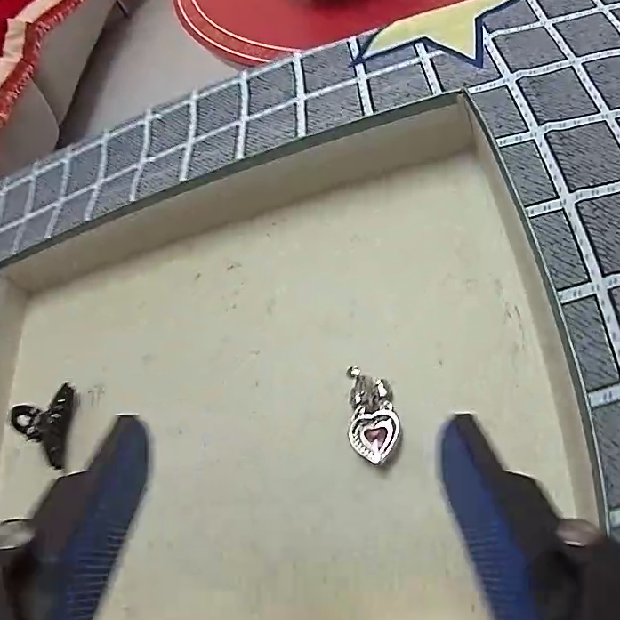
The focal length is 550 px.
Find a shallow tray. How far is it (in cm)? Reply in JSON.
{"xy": [215, 311], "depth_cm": 25.4}
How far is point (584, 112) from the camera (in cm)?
22.8
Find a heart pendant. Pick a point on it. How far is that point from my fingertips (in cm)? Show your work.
Where the fingertips would meet: pixel (296, 438), depth ≈ 12.9 cm
Heart pendant: pixel (374, 432), depth ≈ 19.2 cm
Ahead = object depth − fingertip depth = 19.2 − 12.9 = 6.3 cm
Right of the fingertips ≈ 2.9 cm
Down from the fingertips ≈ 1.6 cm
Straight-line distance = √(ahead² + right² + down²) = √(6.3² + 2.9² + 1.6²) = 7.1 cm
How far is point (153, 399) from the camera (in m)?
0.243
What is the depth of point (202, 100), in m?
0.363
